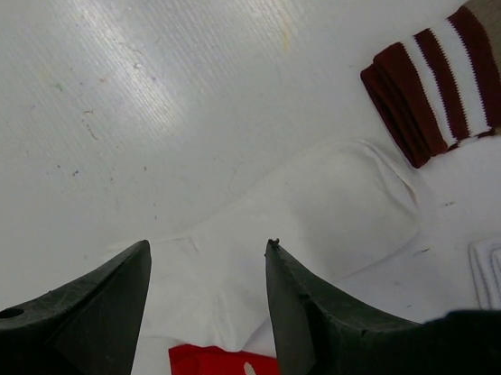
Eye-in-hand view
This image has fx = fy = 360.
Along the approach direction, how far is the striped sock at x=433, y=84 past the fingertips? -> 11.1 cm
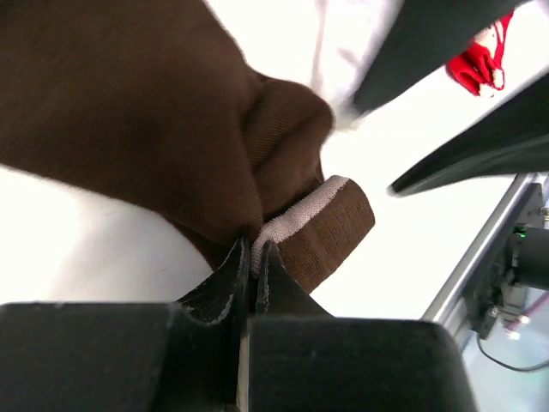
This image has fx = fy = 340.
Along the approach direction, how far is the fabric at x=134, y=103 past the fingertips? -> 2.2 cm
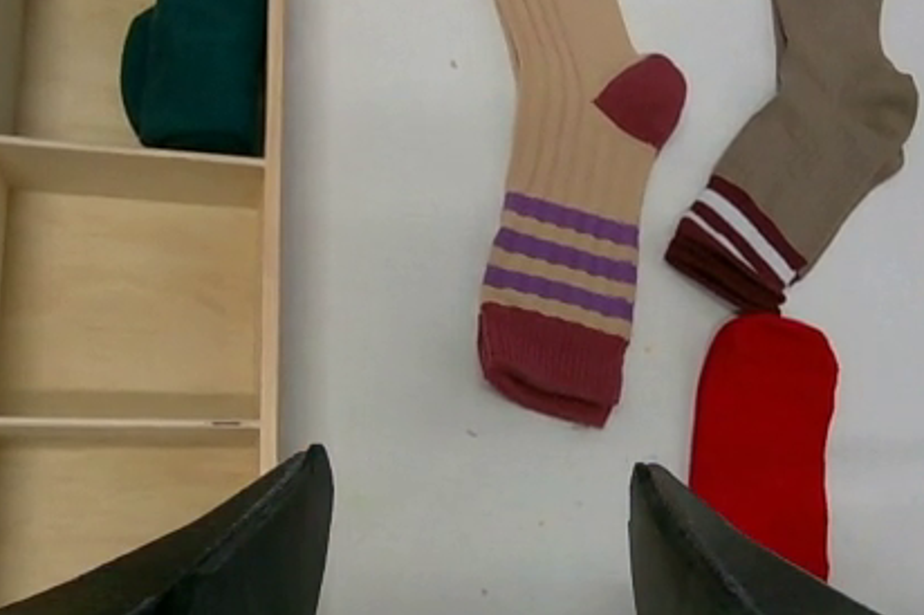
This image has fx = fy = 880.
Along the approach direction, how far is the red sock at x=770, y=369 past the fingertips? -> 22.2 cm
